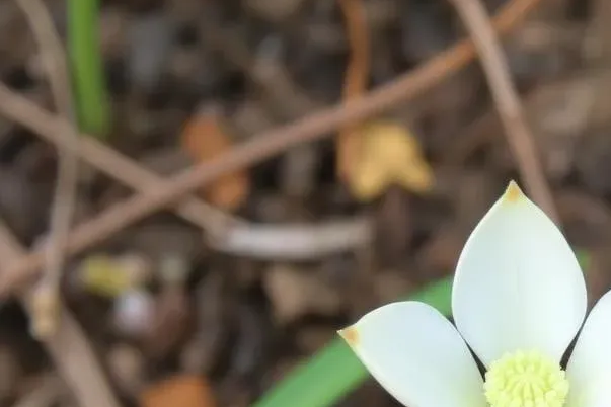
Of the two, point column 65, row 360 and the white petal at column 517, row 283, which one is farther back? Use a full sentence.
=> Given point column 65, row 360 and the white petal at column 517, row 283, the farther one from the lens is point column 65, row 360.
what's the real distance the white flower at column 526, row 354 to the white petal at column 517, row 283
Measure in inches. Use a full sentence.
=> A string stretched from the white flower at column 526, row 354 to the white petal at column 517, row 283 would measure 0.2 inches.
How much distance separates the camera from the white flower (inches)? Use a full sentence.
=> The z-distance from the camera to the white flower is 5.2 inches.
